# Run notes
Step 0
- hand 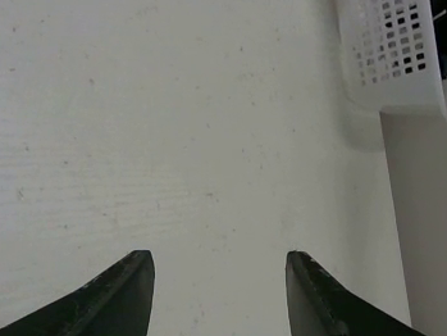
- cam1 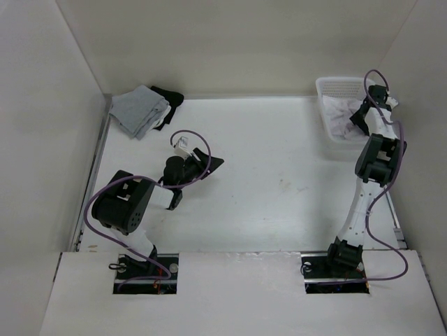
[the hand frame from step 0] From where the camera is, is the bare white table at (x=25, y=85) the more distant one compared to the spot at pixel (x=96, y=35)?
No
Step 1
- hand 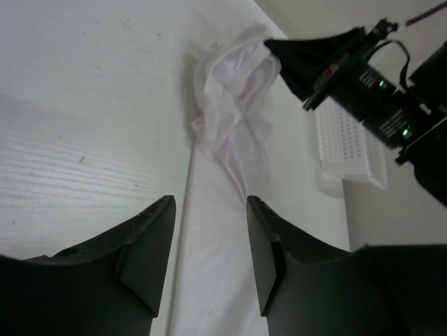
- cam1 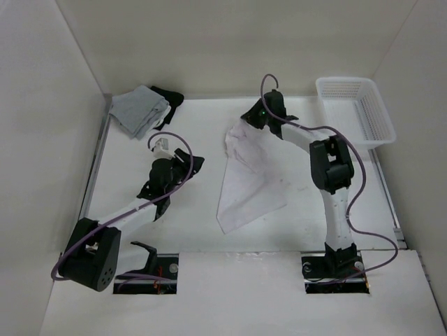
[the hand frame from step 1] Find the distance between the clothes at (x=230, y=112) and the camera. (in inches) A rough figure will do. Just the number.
15
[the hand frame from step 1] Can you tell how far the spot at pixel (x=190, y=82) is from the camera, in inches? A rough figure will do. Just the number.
13
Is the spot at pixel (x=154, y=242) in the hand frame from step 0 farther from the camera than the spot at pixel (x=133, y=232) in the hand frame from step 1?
Yes
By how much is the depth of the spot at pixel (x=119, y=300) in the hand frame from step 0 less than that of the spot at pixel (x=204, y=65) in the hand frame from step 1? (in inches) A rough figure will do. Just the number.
9
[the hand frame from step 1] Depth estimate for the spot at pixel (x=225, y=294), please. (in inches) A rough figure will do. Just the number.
13
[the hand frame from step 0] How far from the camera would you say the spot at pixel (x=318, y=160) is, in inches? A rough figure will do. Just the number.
19
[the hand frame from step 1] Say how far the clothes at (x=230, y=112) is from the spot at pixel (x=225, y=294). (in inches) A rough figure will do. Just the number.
9
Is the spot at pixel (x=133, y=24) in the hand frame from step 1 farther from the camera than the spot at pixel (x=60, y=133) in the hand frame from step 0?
Yes
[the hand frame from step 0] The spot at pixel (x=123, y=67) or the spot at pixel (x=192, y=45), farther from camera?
spot at pixel (x=192, y=45)
